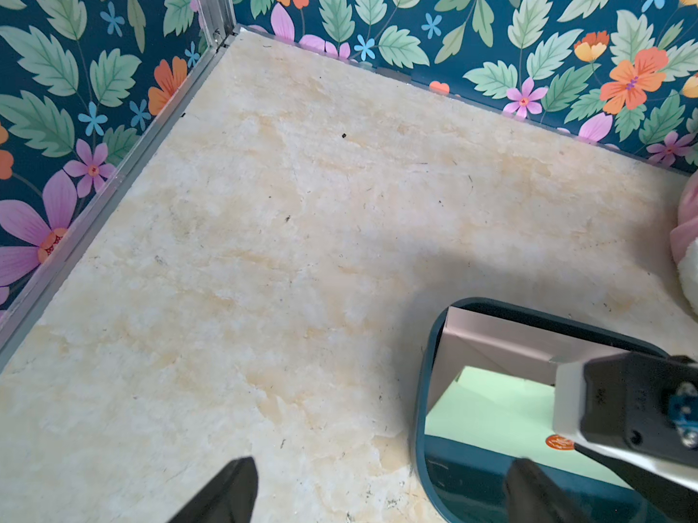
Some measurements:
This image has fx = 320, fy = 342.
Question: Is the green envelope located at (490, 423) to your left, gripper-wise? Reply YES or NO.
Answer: NO.

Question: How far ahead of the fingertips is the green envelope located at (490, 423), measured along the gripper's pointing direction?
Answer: Looks like 0.120 meters.

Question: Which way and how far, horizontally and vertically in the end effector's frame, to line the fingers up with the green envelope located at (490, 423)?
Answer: Shift 0.081 meters right and 0.113 meters down.

